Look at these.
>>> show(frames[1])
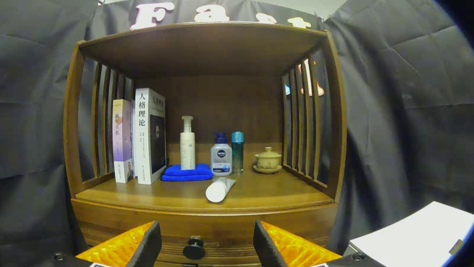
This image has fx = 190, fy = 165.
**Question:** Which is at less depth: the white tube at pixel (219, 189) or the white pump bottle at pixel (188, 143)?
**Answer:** white tube

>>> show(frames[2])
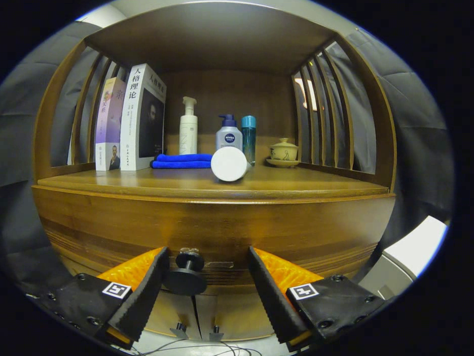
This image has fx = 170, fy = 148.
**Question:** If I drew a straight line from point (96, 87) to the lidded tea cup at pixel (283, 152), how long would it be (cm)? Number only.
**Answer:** 50.4

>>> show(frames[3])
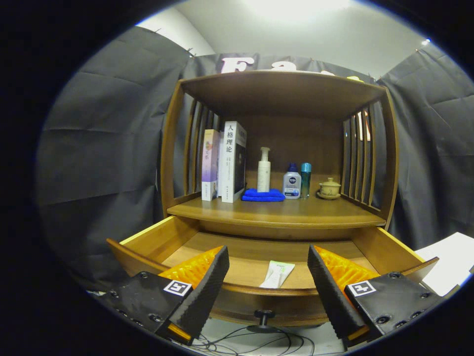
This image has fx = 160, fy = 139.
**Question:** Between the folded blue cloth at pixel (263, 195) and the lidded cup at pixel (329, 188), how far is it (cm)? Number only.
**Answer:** 23.9

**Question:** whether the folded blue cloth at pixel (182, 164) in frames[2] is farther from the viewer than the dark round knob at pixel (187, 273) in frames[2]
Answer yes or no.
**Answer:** Yes.

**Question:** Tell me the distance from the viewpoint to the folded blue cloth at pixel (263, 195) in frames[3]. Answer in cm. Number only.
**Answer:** 49.2

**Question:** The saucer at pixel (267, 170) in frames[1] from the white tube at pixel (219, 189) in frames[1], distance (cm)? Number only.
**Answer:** 26.2

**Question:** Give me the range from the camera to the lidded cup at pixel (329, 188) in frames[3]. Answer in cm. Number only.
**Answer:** 49.4

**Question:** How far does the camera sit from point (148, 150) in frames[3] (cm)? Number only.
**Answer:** 83.2

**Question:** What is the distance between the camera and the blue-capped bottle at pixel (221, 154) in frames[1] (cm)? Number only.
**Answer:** 54.5

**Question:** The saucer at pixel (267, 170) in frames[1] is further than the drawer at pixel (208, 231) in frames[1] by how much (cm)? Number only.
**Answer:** 27.9

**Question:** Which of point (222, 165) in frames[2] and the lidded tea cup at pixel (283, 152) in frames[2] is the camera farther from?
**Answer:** lidded tea cup at pixel (283, 152) in frames[2]

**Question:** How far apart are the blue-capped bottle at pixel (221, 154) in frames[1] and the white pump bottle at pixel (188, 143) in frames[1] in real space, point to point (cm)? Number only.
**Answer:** 10.1

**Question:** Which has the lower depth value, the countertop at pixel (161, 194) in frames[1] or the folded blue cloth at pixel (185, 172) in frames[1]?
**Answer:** countertop

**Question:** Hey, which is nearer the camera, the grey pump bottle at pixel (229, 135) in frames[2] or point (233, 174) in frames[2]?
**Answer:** point (233, 174) in frames[2]

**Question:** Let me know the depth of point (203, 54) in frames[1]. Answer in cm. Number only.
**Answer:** 47.0

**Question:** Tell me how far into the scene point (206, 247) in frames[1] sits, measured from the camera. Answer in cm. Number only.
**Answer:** 28.0

